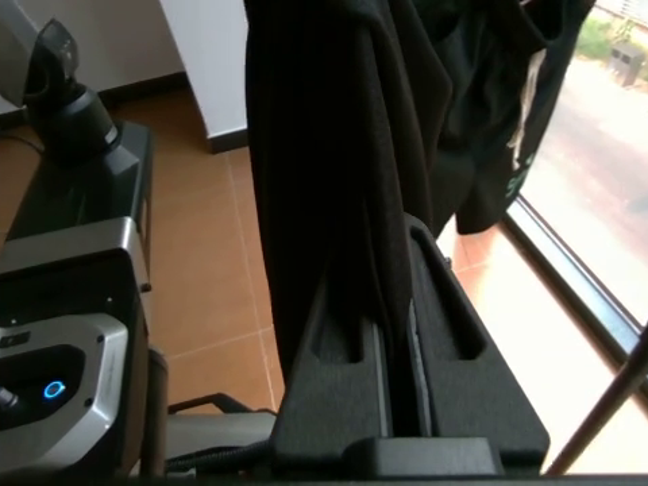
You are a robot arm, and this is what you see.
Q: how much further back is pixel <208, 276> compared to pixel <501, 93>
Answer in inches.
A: 41.1in
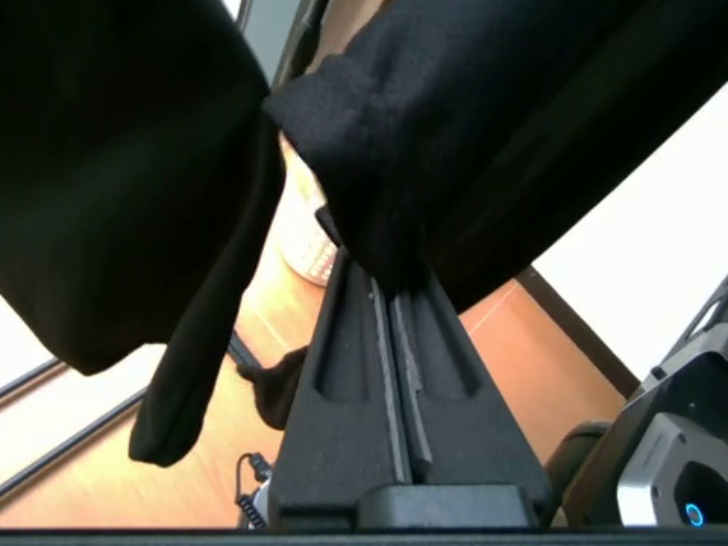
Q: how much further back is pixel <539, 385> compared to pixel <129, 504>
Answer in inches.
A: 23.2in
